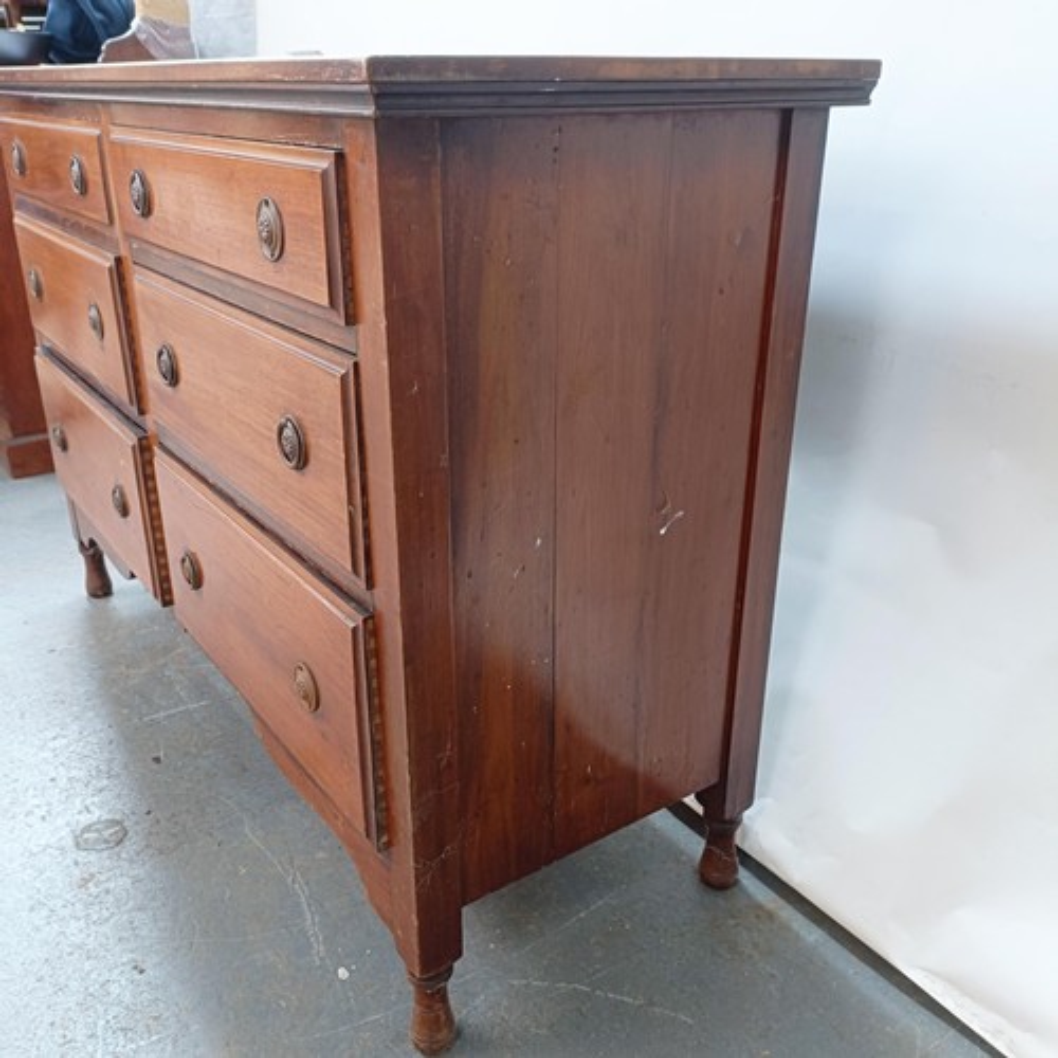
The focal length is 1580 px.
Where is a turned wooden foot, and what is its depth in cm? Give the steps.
Location: (720, 853)
Edge pixels: (716, 887), (722, 819)
Size in the image = √((722 - 716)² + (887 - 819)²) = 68 px
Actual size ≈ 7.4 cm
Distance = focal length × actual size / size in the image = 1580 × 7.4 / 68 = 171.9 cm
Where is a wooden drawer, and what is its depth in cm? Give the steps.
Location: (276, 640)
Edge pixels: (161, 453), (377, 838)
Size in the image = √((377 - 161)² + (838 - 453)²) = 441 px
Actual size ≈ 42.5 cm
Distance = focal length × actual size / size in the image = 1580 × 42.5 / 441 = 152.3 cm
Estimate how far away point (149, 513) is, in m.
1.795
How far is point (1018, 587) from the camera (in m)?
1.457
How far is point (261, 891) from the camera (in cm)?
173.5
